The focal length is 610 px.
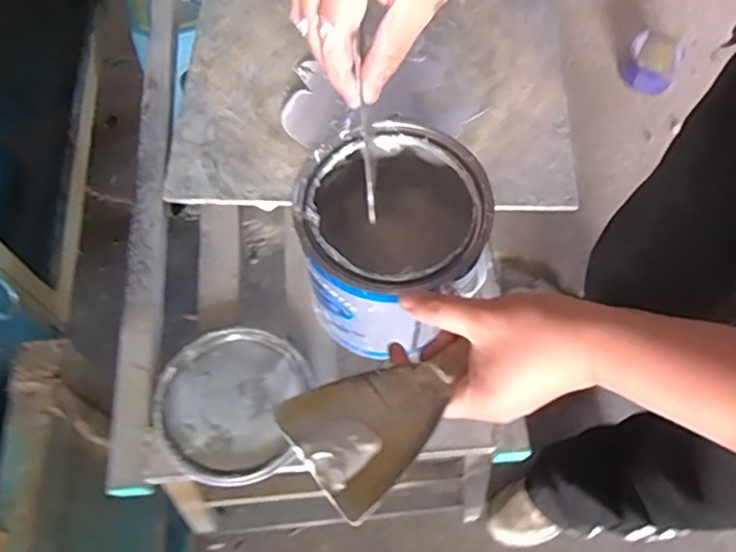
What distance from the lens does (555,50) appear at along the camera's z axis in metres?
0.736

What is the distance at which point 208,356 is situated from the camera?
58.0 centimetres

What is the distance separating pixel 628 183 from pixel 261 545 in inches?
46.53

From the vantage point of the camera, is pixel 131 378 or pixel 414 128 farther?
pixel 131 378

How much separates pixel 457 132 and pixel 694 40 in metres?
1.412

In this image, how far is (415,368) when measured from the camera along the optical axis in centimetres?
40.5

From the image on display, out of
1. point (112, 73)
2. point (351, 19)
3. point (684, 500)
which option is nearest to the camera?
point (351, 19)

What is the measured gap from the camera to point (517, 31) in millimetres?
746

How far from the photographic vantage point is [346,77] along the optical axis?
0.339 m

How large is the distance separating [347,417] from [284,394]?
0.194 metres

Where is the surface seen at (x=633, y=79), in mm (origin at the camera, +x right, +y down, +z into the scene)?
(717, -529, 1652)

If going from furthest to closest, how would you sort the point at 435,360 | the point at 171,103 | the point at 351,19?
the point at 171,103 → the point at 435,360 → the point at 351,19

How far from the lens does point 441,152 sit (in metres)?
0.500

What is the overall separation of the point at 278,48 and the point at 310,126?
0.125 m

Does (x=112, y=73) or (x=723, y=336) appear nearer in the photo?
(x=723, y=336)

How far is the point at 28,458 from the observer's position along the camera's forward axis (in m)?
0.520

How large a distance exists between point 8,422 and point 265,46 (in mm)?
494

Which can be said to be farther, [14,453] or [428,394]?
[14,453]

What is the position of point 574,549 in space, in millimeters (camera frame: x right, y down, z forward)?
(391, 517, 1158)

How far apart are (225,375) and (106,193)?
1.095 metres

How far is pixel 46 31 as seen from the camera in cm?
122.5

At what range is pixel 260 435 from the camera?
0.544m

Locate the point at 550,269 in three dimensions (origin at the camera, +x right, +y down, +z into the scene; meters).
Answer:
(0.416, -0.014, 1.392)
